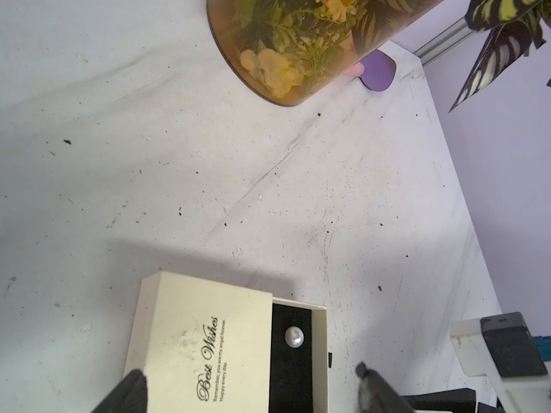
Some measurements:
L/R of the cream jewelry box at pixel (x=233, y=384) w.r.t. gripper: left
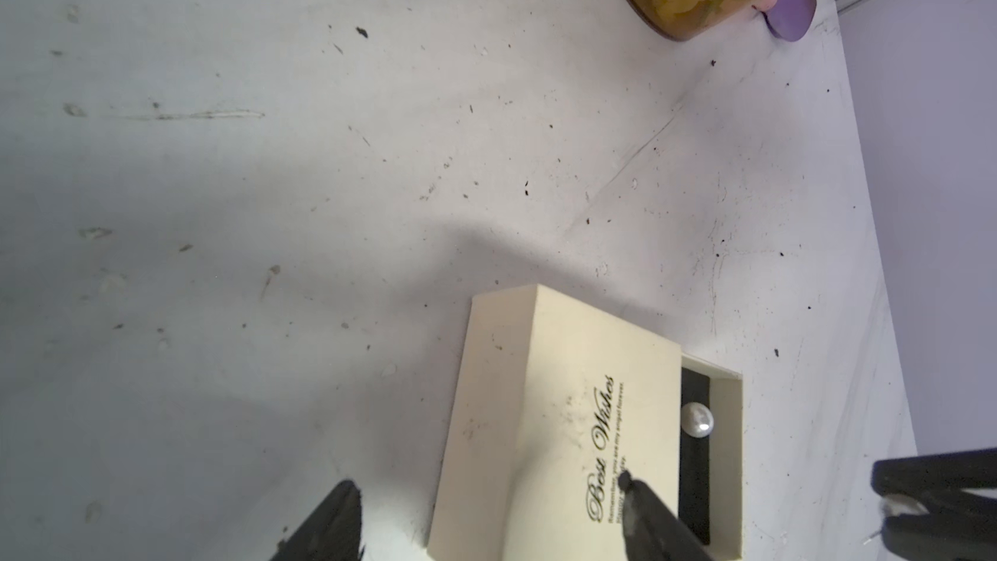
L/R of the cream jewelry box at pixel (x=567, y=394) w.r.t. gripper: right
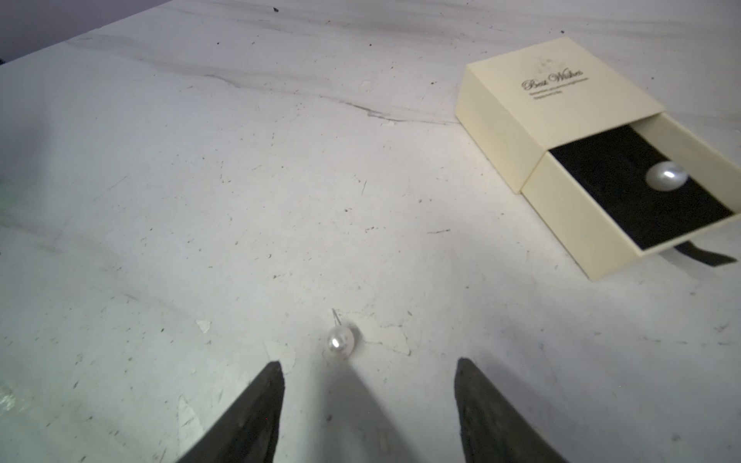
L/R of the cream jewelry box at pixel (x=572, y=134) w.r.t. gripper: right
